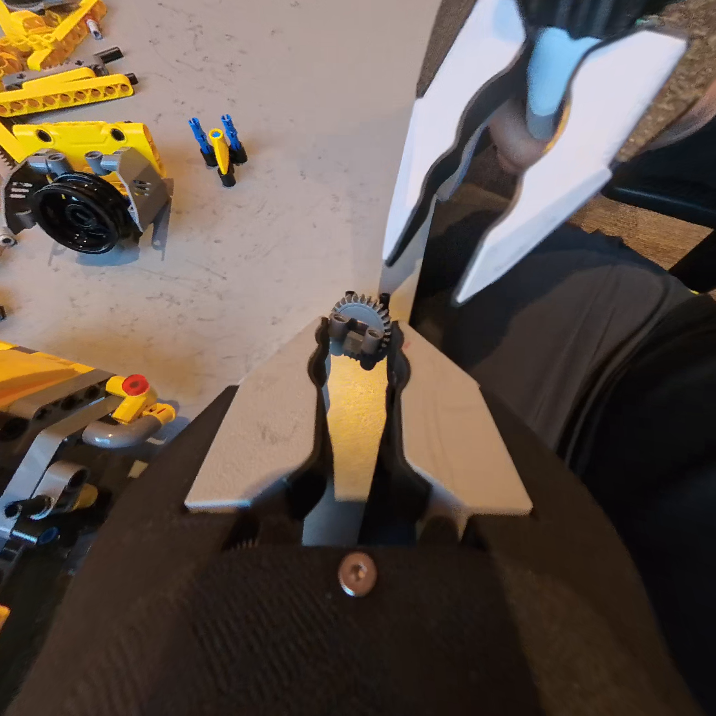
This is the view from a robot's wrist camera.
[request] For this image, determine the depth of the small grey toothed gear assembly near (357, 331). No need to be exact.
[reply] The depth is 14 cm.
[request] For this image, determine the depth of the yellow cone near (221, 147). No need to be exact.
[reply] The depth is 17 cm.
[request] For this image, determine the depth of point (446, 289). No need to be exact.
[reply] The depth is 19 cm.
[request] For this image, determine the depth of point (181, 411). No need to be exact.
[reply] The depth is 14 cm.
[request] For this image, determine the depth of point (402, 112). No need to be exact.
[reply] The depth is 20 cm.
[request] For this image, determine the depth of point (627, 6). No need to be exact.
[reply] The depth is 10 cm.
